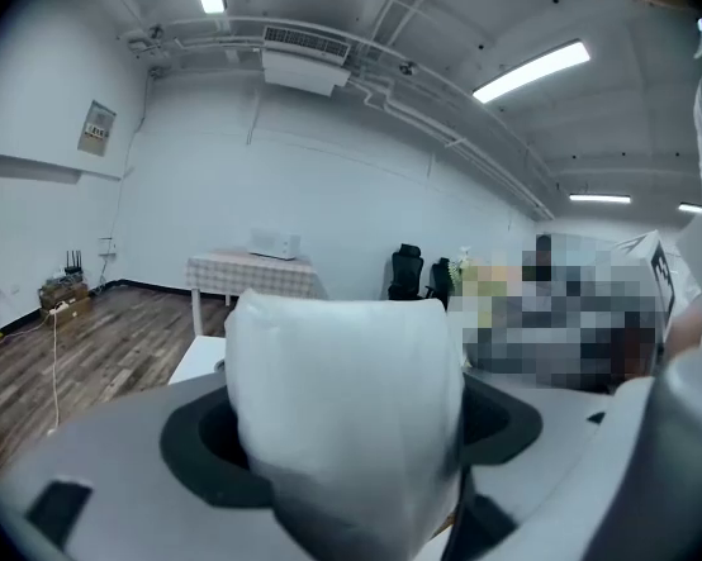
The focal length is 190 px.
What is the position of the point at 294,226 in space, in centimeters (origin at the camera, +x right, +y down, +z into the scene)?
(-71.1, -68.2, 229.9)

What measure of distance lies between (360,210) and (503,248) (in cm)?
348.6

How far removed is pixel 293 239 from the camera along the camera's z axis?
1773mm

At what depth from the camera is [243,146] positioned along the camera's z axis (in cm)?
185.8

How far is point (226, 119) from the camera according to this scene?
1.678 metres

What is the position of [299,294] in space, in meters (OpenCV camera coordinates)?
(-0.399, 0.109, 1.457)

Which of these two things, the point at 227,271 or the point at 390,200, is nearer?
the point at 227,271

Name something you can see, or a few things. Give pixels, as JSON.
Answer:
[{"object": "pack", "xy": [335, 412]}]

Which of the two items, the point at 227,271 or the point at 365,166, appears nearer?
the point at 227,271

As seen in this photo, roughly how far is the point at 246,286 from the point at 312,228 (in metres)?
1.293

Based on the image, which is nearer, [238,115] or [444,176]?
[238,115]

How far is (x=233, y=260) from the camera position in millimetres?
1366

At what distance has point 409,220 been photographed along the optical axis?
2.725 m

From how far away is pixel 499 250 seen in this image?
11.508 feet

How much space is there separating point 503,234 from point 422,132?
9.233 ft

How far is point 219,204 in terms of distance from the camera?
6.444 ft

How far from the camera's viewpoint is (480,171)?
2854 millimetres

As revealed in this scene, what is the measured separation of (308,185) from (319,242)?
742 mm
